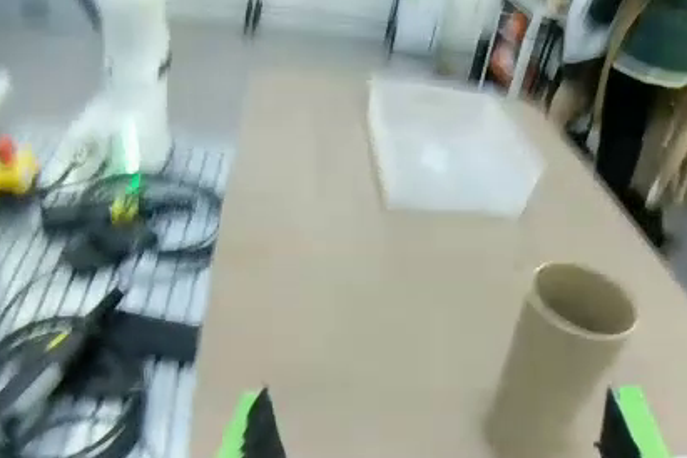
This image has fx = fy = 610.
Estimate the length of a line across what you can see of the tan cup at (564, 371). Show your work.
Actual span ≈ 7.1 cm
Edge pixels: (511, 349), (597, 385)
Span in the image = √((597 - 511)² + (385 - 349)²) = 93 px
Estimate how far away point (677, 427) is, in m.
0.554
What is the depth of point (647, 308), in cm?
71.7
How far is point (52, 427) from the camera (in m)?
0.541
